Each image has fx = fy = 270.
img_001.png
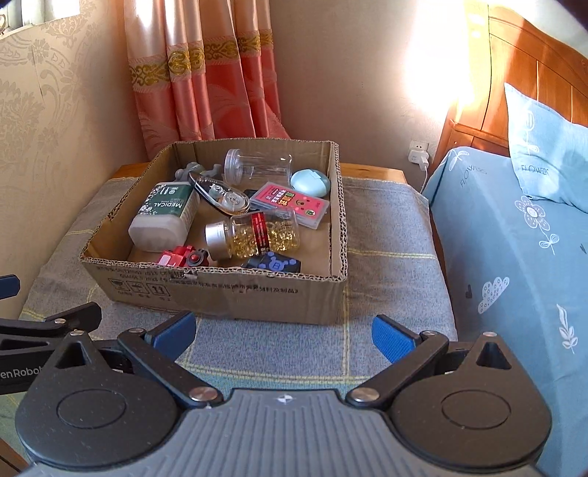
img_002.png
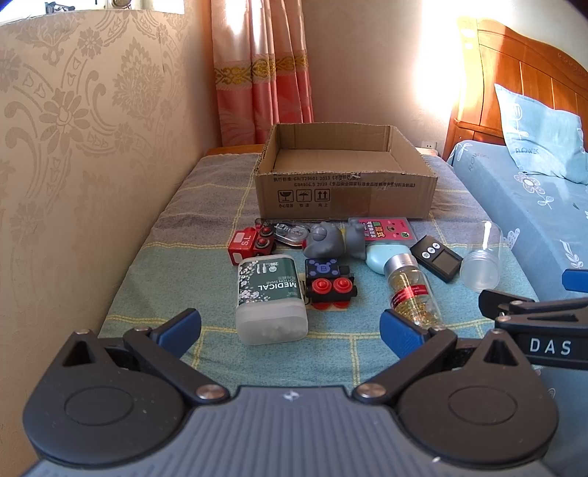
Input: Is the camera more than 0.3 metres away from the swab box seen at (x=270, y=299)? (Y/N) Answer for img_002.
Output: N
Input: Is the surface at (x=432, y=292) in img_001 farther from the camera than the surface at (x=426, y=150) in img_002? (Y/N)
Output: N
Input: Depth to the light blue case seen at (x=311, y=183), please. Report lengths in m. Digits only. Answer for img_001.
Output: 0.357
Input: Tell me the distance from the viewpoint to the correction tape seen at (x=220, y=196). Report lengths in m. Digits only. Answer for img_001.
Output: 0.307
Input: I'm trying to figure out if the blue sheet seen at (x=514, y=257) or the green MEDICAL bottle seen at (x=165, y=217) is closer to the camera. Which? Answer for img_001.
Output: green MEDICAL bottle
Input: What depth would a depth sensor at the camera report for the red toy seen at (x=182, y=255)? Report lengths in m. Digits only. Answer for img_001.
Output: 0.268
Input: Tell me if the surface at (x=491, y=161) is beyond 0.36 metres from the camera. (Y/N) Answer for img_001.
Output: Y
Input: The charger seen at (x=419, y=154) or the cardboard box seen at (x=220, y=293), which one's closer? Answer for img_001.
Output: cardboard box
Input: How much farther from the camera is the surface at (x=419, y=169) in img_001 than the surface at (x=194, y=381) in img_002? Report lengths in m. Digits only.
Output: 1.041
